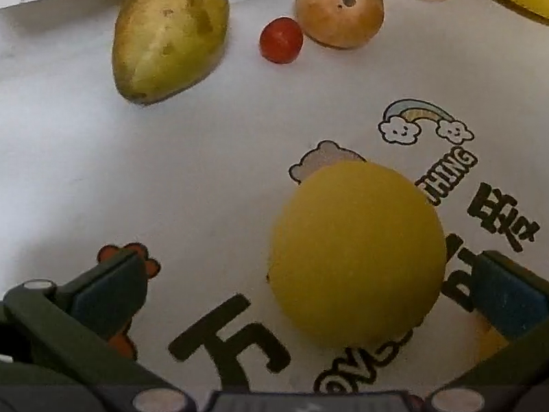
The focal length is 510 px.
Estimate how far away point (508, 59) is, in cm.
35.9
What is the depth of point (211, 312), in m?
0.16
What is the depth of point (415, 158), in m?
0.25
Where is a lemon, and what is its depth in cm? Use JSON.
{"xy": [356, 253], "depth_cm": 14.1}
